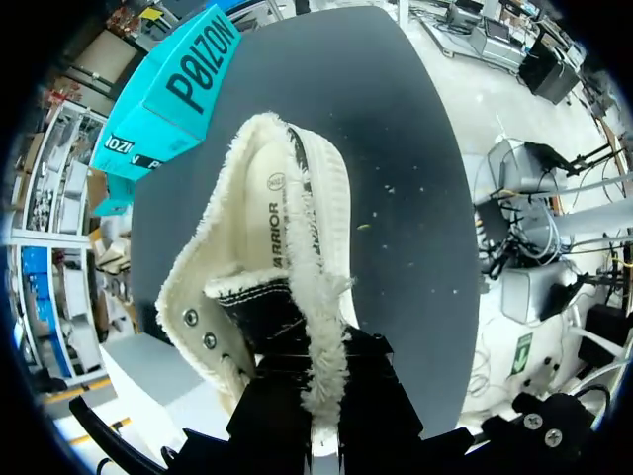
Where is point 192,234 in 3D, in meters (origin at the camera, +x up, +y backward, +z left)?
(0.016, -0.301, 0.215)

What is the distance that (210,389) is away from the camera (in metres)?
0.213

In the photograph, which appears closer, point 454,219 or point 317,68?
point 454,219

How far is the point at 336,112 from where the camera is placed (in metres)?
0.255

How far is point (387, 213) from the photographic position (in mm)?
232

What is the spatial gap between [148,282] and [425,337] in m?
0.518

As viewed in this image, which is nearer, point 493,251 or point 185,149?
point 185,149

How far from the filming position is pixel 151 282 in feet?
1.088

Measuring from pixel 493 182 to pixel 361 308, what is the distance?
972mm

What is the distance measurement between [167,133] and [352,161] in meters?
0.308

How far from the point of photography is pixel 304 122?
265 mm

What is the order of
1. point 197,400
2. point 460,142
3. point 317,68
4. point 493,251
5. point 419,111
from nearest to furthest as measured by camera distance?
point 197,400 < point 419,111 < point 317,68 < point 493,251 < point 460,142

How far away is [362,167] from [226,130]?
24.6 centimetres

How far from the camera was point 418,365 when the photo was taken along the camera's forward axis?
21.1cm

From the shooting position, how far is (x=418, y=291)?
0.718 ft

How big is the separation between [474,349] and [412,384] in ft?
0.306

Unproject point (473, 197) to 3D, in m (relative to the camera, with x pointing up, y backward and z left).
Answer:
(0.208, -0.744, -0.678)

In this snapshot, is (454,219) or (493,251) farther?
(493,251)

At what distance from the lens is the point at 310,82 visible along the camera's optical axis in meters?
0.268

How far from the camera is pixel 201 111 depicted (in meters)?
0.275

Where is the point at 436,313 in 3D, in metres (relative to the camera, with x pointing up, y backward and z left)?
(-0.082, -0.211, -0.135)

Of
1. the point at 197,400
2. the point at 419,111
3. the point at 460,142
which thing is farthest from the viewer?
the point at 460,142

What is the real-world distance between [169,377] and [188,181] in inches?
12.94
